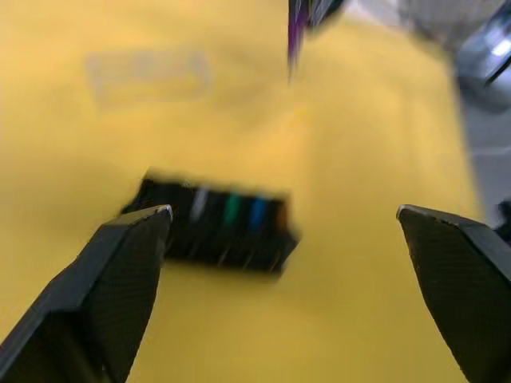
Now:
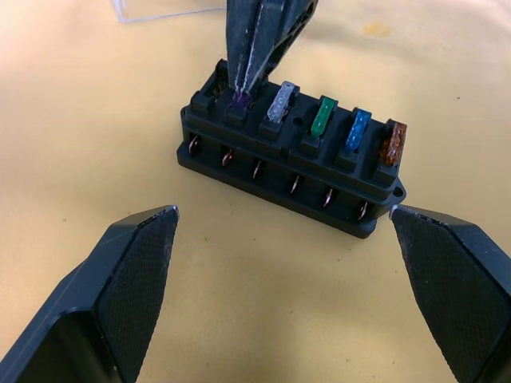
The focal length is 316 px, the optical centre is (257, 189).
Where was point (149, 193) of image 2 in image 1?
hidden
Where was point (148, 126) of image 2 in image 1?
[122, 195]
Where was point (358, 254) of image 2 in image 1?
[279, 294]
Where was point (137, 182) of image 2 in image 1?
hidden
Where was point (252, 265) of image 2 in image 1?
[201, 305]
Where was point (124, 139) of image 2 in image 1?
[103, 205]
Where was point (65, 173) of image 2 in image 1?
[54, 235]
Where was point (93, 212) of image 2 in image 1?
hidden
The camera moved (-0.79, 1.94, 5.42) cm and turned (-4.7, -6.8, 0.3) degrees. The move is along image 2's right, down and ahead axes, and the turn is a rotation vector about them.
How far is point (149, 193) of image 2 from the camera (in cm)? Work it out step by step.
In image 1: hidden, so can't triangulate
Depth ~ 14.5 cm
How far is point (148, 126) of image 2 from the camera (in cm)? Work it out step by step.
In image 1: (122, 195)
Lens distortion: small
Corrected for the turn = (122, 195) rotated by (4.7, 6.8, -0.3) degrees = (164, 170)
Disparity in y = 170 - 126 = 44 px
Pixels from centre = 170 - 189 = -19 px
Depth = (focal length * move down - pixels from centre * move ahead) / disparity = (316 * 1.94 - (-19) * 5.42) / 44 = (613.04 - (-102.98)) / 44 = 716.02 / 44 = 16.3 cm
